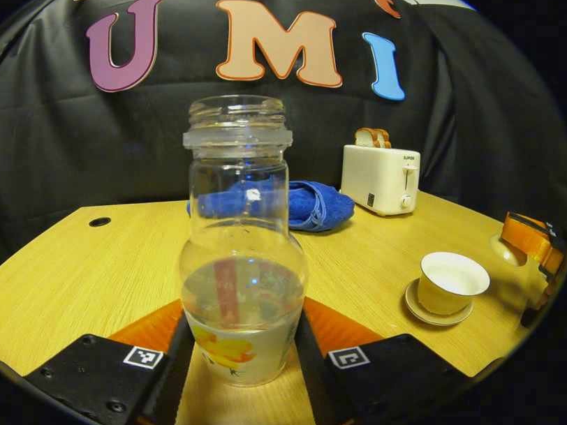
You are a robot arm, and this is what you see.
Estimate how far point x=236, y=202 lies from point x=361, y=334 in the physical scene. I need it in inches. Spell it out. Four inches
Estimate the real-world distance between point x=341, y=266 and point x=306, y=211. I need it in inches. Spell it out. Five inches
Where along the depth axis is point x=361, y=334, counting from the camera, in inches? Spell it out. Three inches
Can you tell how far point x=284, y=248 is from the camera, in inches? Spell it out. Three inches
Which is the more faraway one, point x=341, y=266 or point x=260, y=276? Point x=341, y=266
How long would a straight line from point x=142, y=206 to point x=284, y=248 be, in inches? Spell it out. Twenty inches
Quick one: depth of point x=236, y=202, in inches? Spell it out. Three inches
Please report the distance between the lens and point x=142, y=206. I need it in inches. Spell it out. Eighteen inches
